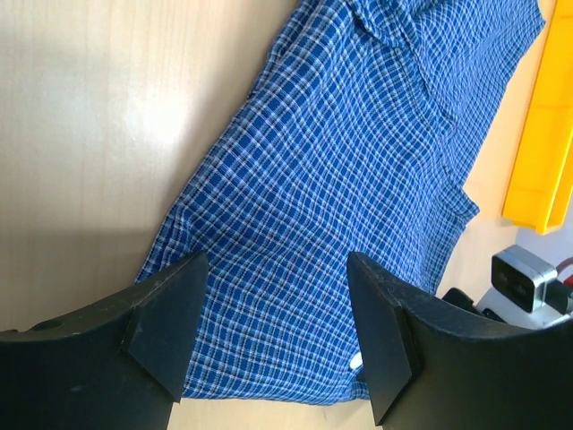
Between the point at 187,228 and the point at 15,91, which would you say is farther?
the point at 187,228

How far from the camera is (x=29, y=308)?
0.110 meters

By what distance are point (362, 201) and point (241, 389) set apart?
0.119 metres

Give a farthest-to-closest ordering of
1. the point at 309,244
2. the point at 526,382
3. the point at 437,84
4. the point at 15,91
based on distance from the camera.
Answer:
the point at 437,84 → the point at 309,244 → the point at 15,91 → the point at 526,382

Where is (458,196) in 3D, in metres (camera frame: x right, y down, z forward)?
(0.150, -0.021, 0.306)

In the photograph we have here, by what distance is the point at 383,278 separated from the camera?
4.28 inches

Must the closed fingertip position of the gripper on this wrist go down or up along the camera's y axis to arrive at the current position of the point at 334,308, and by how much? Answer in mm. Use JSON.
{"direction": "down", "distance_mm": 34}

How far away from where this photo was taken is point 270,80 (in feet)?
0.492

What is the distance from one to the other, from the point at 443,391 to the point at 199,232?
0.108 meters

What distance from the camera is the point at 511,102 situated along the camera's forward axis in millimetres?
449

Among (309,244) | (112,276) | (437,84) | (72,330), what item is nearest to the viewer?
(72,330)

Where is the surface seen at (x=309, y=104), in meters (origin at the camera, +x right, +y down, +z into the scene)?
(0.010, -0.052, 0.158)

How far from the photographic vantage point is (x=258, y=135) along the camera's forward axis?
5.78 inches

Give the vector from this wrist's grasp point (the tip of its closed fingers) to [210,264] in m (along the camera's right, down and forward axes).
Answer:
(-0.027, 0.003, 0.002)

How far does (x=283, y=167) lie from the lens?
0.521 feet

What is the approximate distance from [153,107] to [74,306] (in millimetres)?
74

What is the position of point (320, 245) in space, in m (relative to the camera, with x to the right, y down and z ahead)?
(0.018, 0.013, 0.185)

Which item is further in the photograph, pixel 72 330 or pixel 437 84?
pixel 437 84

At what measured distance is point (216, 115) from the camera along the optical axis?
0.143 metres

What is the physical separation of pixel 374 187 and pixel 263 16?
110 millimetres

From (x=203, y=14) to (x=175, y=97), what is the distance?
3.3 cm

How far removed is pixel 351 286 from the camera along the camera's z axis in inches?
5.61

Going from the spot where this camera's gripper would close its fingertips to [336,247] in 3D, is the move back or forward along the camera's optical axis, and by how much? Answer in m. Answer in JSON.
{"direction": "forward", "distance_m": 0.043}

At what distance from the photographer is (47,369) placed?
54 millimetres

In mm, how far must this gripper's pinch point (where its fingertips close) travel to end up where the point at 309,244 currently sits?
35

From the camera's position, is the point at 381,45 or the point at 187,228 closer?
the point at 187,228

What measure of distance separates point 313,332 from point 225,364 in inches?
2.21
